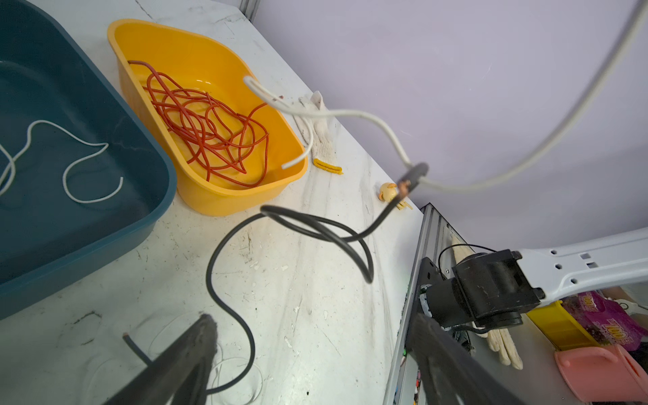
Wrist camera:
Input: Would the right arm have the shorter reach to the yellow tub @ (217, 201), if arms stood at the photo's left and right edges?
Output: no
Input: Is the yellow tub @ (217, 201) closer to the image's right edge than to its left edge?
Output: no
